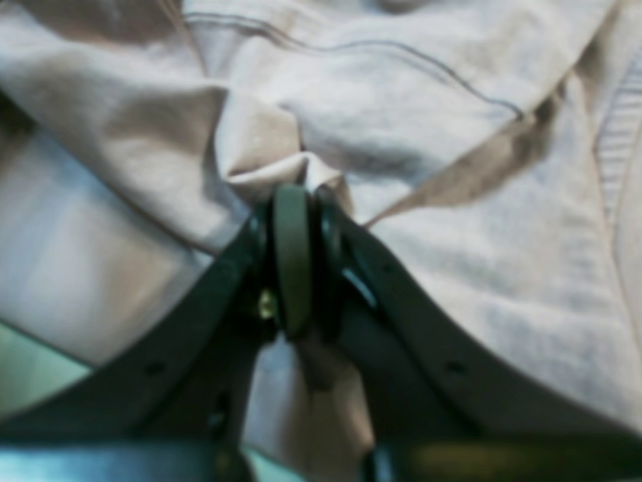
[INFO] the spot at (31, 357) distance from viewpoint: 12 cm
[INFO] the spot at (49, 302) range from camera: 12 cm
[INFO] the spot at (152, 146) z-depth: 13 cm
[INFO] the spot at (7, 121) z distance from camera: 14 cm
[INFO] foreground pick, the spot at (368, 262) vs the spot at (431, 350): the spot at (431, 350)
